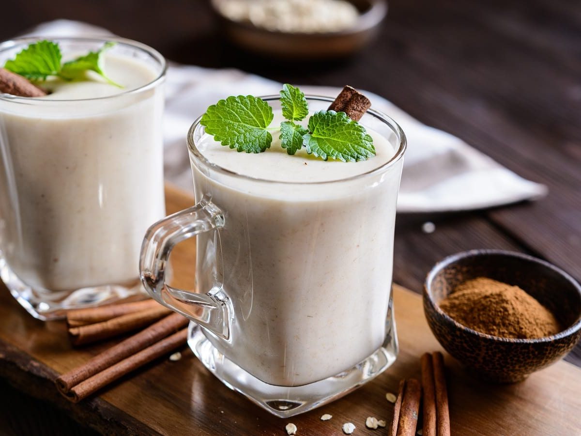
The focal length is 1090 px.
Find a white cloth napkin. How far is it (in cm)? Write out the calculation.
Location: (425, 152)
Endpoints: (28, 34), (543, 194)
Apparent size = sqrt((543 - 28)^2 + (194 - 34)^2) = 539 px
Real size: about 29.9 cm
Distance from the camera = focal length * real size / apparent size = 1090 * 29.9 / 539 = 60.5 cm
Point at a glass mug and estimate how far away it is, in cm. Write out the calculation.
Location: (286, 275)
Endpoints: (277, 414), (307, 98)
Apparent size = sqrt((307 - 277)^2 + (414 - 98)^2) = 317 px
Real size: about 11.2 cm
Distance from the camera = focal length * real size / apparent size = 1090 * 11.2 / 317 = 38.5 cm
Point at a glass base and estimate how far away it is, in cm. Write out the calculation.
Location: (297, 393)
Endpoints: (214, 374), (391, 364)
Apparent size = sqrt((391 - 214)^2 + (374 - 364)^2) = 177 px
Real size: about 6.6 cm
Distance from the camera = focal length * real size / apparent size = 1090 * 6.6 / 177 = 40.6 cm
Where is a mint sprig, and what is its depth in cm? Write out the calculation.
Location: (292, 136)
Endpoints: (203, 115), (372, 141)
Apparent size = sqrt((372 - 203)^2 + (141 - 115)^2) = 171 px
Real size: about 6.0 cm
Distance from the camera = focal length * real size / apparent size = 1090 * 6.0 / 171 = 38.2 cm
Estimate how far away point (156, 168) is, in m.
0.452
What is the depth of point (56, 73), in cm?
44.5
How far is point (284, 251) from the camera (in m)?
0.367
